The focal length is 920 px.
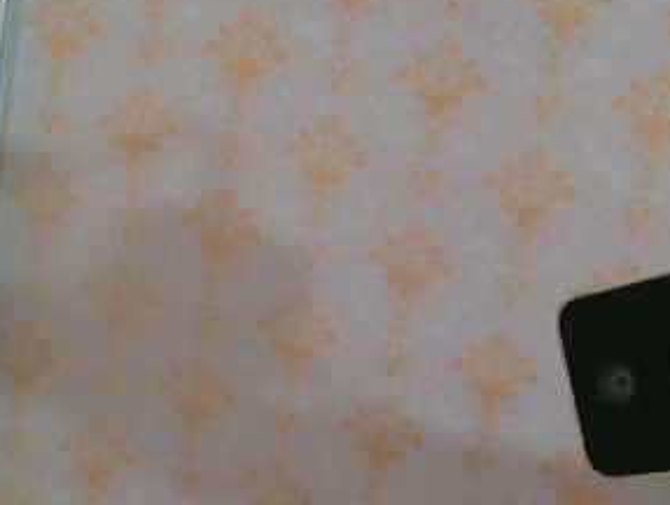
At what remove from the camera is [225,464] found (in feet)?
2.20

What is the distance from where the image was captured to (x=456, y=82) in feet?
2.04

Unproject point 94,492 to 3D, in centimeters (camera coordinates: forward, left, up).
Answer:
(70.1, 18.3, -18.3)

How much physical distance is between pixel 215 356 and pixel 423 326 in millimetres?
156

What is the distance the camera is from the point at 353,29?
0.64 m

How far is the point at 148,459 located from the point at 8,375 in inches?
5.11

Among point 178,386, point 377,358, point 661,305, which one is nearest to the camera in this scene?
point 661,305

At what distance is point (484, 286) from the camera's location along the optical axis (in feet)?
2.02

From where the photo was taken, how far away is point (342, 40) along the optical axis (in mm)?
646

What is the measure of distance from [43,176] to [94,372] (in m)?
0.15

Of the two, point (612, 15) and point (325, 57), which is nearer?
point (612, 15)

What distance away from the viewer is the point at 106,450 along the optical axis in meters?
0.70

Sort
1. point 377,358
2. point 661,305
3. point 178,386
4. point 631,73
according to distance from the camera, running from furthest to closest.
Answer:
1. point 178,386
2. point 377,358
3. point 631,73
4. point 661,305

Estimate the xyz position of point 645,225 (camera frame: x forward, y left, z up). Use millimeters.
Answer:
(585, -201, 17)

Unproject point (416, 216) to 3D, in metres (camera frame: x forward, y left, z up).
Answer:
(0.630, -0.057, 0.024)

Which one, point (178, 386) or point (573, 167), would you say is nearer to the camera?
point (573, 167)

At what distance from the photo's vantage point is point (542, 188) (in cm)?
60.5

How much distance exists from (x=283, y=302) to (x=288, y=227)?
53 millimetres

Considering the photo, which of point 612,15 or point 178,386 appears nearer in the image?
point 612,15

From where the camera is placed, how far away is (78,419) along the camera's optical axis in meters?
0.70

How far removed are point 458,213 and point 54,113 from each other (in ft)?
1.02

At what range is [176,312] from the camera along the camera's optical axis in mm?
682

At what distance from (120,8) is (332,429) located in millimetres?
336
